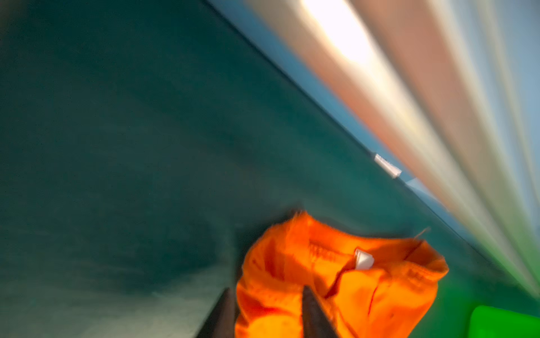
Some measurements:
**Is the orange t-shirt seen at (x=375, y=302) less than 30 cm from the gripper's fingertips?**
yes

